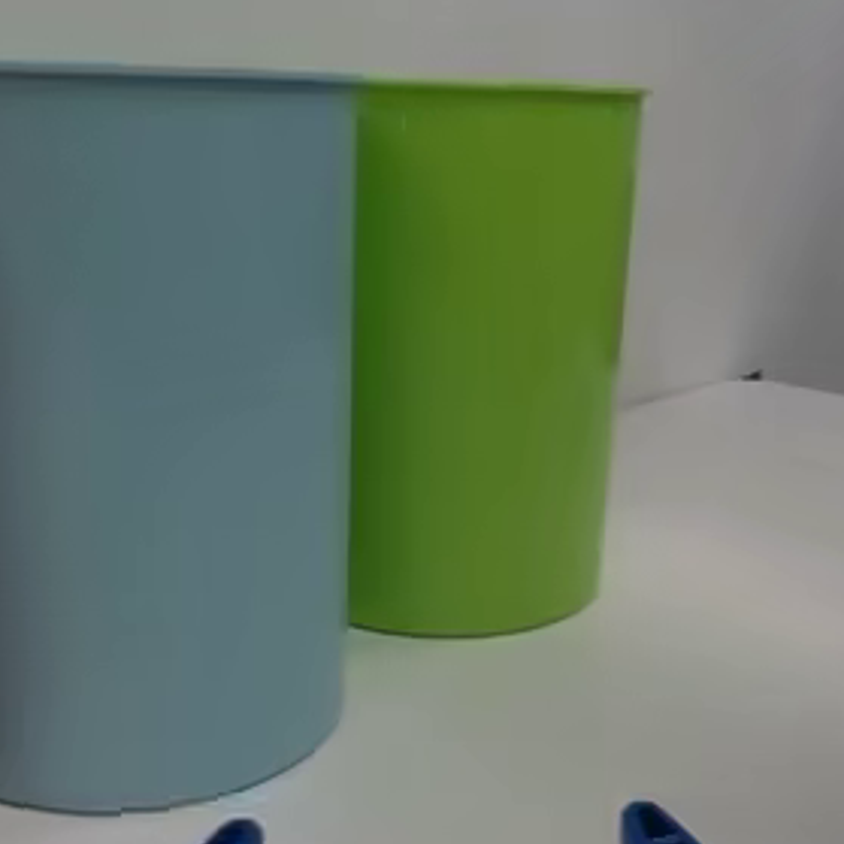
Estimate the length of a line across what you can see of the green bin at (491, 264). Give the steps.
Physical span ≈ 21.5 cm
Edge pixels: (488, 629), (500, 87)
Span in the image = √((500 - 488)² + (629 - 87)²) = 542 px
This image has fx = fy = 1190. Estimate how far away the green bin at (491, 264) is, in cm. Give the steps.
Distance = focal length × physical span / span in the image = 1190 × 21.5 / 542 = 47.2 cm
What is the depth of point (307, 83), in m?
0.330
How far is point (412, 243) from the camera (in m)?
0.442
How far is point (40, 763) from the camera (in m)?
0.367
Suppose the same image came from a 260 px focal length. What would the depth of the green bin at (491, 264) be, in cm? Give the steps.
Distance = focal length × physical span / span in the image = 260 × 21.5 / 542 = 10.3 cm
